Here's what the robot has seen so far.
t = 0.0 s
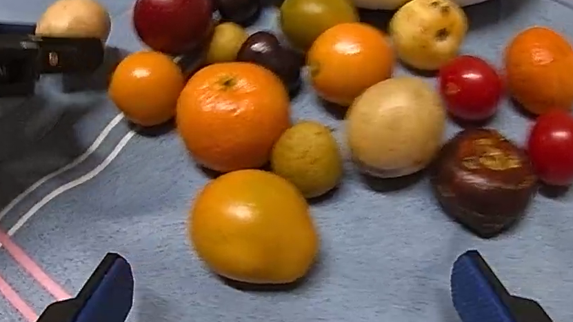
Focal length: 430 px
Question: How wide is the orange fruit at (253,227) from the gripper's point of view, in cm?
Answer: roughly 4.0 cm

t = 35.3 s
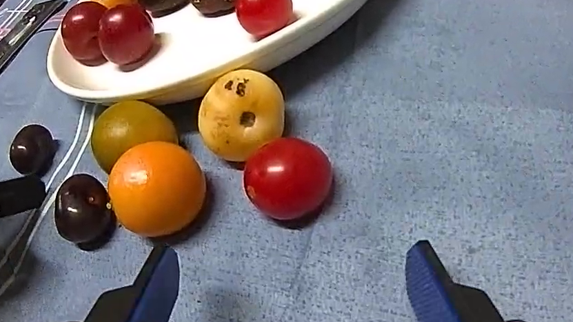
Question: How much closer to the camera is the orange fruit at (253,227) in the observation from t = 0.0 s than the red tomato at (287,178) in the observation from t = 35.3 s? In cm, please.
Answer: 2.2 cm

